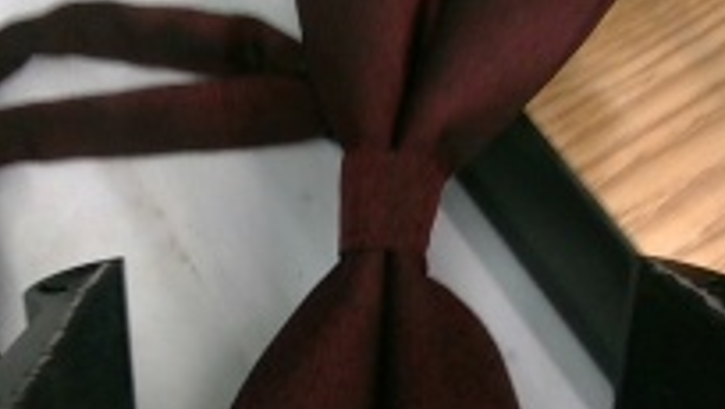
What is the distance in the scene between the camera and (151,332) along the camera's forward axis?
0.14m

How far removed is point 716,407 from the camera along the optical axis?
83 mm

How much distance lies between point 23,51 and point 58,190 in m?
0.03

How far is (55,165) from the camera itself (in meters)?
0.15

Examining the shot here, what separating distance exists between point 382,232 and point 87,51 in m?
0.08

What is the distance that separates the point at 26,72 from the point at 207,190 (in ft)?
0.15

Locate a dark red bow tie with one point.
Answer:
(396, 389)

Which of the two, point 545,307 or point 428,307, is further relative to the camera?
point 545,307

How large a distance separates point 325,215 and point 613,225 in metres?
0.05

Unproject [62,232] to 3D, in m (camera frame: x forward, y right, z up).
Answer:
(0.142, -0.057, -0.005)

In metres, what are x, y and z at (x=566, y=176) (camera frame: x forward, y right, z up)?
(0.130, 0.033, 0.004)

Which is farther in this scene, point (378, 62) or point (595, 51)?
point (595, 51)

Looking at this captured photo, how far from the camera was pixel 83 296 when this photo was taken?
0.09 m

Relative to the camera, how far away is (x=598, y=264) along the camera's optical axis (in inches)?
5.27

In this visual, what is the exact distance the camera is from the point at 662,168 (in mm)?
161

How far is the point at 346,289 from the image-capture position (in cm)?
11.3

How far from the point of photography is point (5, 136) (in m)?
0.14

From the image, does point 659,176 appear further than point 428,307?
Yes
